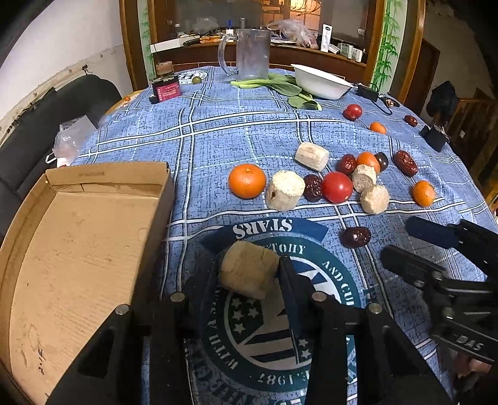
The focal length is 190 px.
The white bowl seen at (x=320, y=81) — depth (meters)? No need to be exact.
Estimated at 0.30 m.
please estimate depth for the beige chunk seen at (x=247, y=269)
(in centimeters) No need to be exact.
Close to 11 cm.
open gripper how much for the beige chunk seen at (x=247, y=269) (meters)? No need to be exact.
roughly 0.03 m
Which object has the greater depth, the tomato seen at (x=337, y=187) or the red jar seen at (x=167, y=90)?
My answer is the red jar.
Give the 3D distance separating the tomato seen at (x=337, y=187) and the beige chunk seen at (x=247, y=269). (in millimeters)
About 110 mm.
